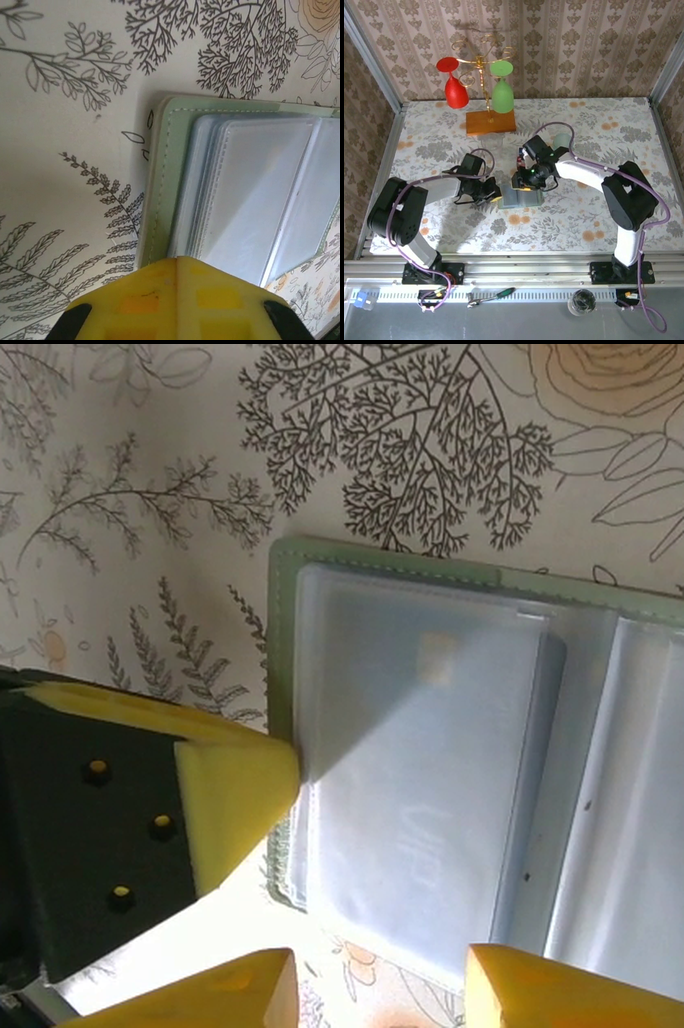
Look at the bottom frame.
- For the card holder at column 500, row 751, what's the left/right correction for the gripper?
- 25 millimetres right, roughly.
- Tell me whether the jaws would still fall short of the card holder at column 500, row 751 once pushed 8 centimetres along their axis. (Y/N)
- N
